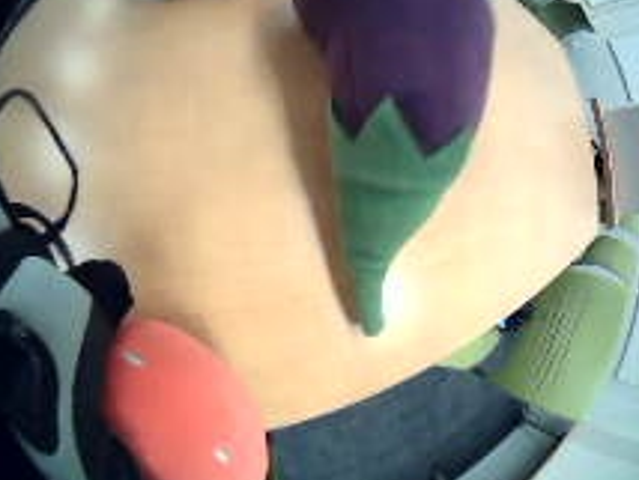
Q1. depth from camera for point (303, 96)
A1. The camera is 10.3 centimetres from point (303, 96).

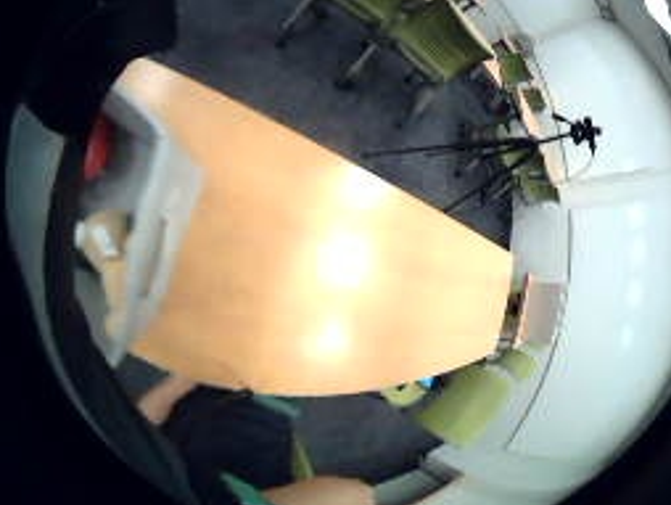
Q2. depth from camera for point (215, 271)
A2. The camera is 27.0 centimetres from point (215, 271).

